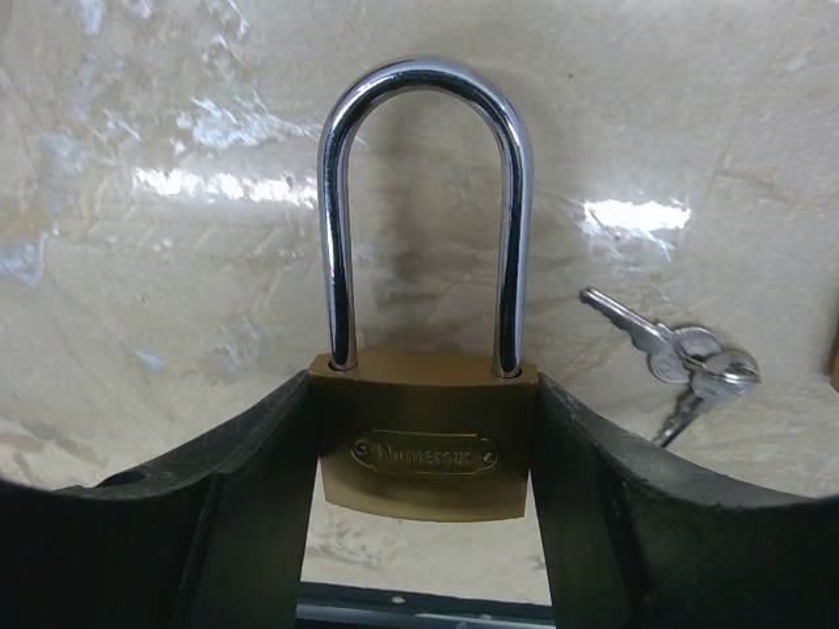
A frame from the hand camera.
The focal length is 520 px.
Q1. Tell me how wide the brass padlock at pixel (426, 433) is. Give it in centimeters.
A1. 4.6 centimeters.

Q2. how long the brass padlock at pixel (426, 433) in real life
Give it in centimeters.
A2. 11.2 centimeters.

